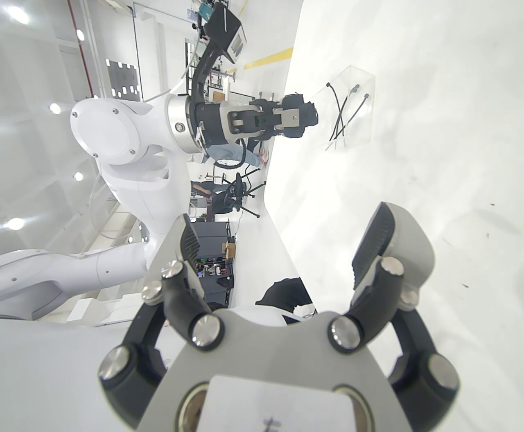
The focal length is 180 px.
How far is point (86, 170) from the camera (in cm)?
489.1
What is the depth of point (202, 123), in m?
0.24
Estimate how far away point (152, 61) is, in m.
5.21
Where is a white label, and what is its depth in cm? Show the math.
Pixel: (237, 404)
Opposite edges: (204, 403), (351, 403)
Apparent size = 351 - 204 = 147 px
Real size ≈ 3.4 cm
Distance = focal length · real size / apparent size = 180 · 3.4 / 147 = 4.2 cm
